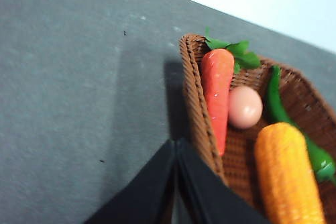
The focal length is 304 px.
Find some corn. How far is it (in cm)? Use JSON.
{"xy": [289, 179], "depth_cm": 25.4}
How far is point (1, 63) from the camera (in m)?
0.31
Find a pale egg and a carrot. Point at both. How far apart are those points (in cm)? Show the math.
Pale egg: pixel (245, 107), depth ≈ 33.7 cm
Carrot: pixel (217, 88), depth ≈ 33.7 cm
Gap across the image ≈ 3.7 cm
Depth gap = 33.7 - 33.7 = 0.0 cm
Total distance = sqrt(gap across the image^2 + depth gap^2) = sqrt(3.7^2 + 0.0^2) = 3.7 cm
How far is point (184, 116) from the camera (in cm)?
35.9
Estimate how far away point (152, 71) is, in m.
0.41
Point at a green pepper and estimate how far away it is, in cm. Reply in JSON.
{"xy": [320, 159], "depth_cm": 30.9}
